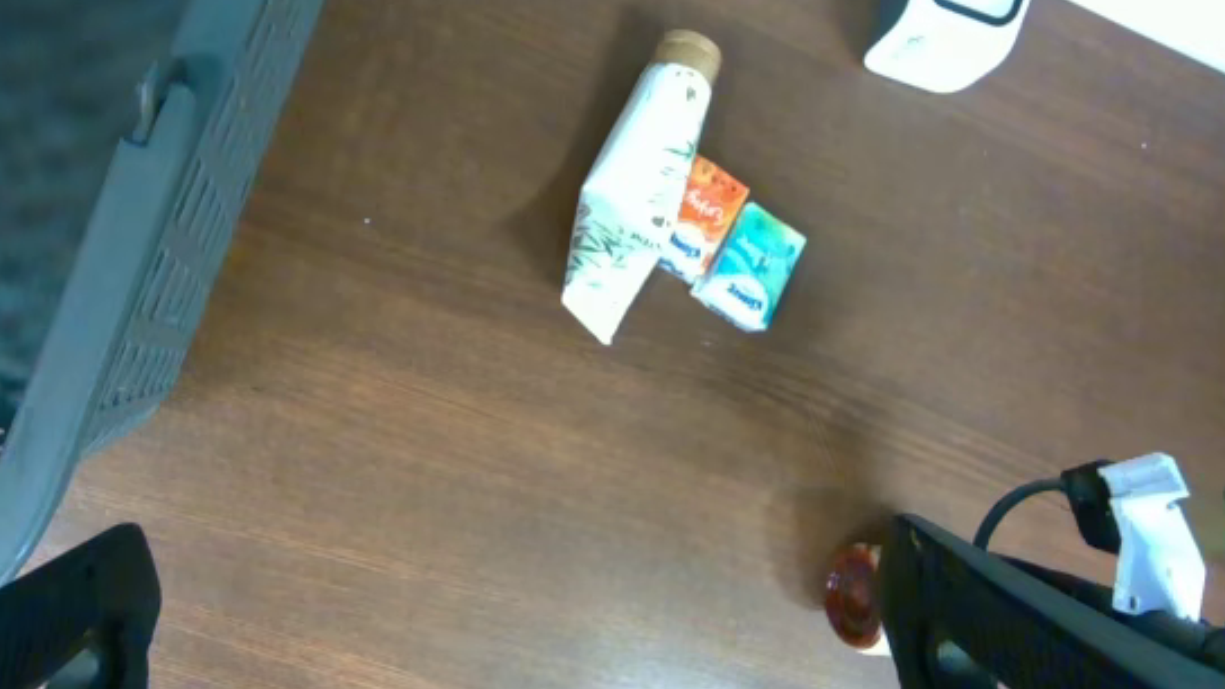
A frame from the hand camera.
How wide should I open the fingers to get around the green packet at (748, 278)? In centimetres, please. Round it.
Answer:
5 centimetres
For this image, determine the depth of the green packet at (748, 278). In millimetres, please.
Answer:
490 millimetres
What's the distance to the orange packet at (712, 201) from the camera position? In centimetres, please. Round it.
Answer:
49 centimetres
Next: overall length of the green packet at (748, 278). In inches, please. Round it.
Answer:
3 inches
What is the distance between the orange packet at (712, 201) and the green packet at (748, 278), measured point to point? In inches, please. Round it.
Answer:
2 inches
